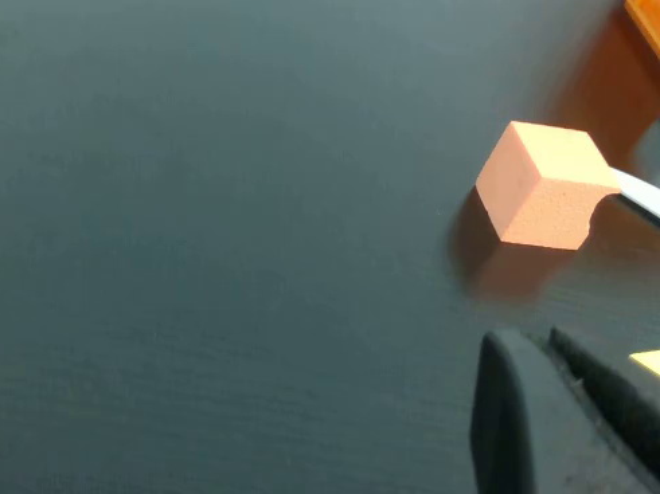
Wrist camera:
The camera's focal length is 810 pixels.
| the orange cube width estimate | 0.055 m |
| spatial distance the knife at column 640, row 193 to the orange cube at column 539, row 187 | 0.102 m |
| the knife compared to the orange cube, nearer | the orange cube |
